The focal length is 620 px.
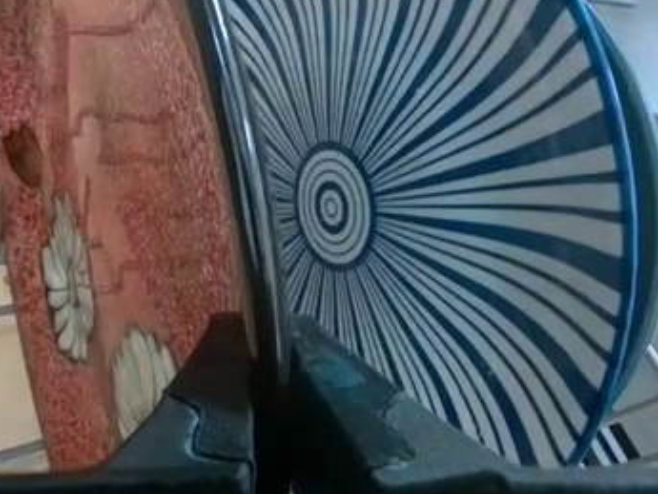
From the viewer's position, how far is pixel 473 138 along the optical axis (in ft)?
0.52

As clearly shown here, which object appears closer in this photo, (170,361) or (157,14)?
(157,14)

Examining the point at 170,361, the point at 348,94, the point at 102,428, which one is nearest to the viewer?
the point at 170,361

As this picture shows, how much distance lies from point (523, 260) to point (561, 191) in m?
0.02

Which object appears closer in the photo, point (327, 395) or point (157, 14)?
point (327, 395)

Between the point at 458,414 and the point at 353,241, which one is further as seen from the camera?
the point at 353,241

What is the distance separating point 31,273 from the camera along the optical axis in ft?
0.65

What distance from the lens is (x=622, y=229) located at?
12.9 centimetres

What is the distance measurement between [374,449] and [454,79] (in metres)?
0.12

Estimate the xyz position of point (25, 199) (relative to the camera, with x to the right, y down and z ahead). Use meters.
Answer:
(-0.101, -0.016, 0.194)

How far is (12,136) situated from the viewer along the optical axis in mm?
191

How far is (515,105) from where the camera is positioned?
0.474 feet

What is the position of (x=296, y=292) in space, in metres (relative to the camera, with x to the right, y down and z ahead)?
(-0.013, 0.017, 0.228)

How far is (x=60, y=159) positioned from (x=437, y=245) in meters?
0.11

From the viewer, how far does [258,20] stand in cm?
22.5

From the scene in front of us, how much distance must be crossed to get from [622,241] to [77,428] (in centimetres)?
15.7

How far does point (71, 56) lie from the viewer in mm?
148

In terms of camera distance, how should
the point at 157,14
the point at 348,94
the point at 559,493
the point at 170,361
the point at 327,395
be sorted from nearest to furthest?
the point at 559,493 < the point at 327,395 < the point at 157,14 < the point at 170,361 < the point at 348,94

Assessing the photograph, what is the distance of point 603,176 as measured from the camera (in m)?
0.13

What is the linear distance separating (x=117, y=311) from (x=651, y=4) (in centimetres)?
393.3

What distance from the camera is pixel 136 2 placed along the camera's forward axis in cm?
12.0

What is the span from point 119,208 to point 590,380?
0.11m

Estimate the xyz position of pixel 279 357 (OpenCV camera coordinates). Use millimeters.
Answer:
(-7, 15, 84)
